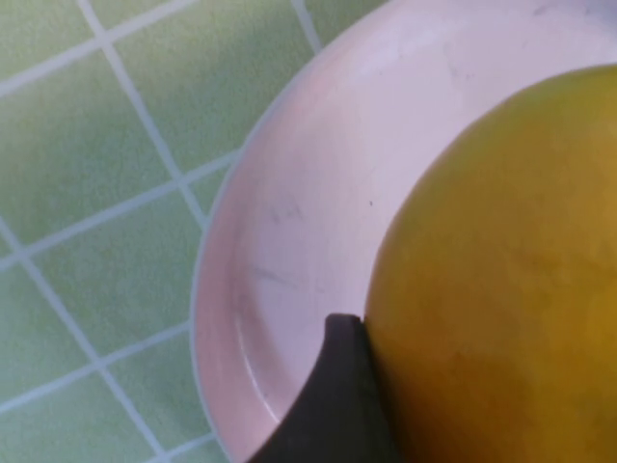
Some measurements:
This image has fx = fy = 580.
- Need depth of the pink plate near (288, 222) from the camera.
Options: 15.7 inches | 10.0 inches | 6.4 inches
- 6.4 inches
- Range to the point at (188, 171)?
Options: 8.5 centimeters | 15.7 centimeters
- 15.7 centimeters
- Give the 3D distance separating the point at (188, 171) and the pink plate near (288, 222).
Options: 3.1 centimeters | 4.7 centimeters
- 3.1 centimeters
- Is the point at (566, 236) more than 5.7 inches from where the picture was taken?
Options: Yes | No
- No
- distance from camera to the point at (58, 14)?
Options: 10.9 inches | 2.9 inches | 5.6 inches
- 5.6 inches
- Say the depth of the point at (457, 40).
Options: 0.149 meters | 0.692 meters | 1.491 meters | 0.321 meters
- 0.149 meters
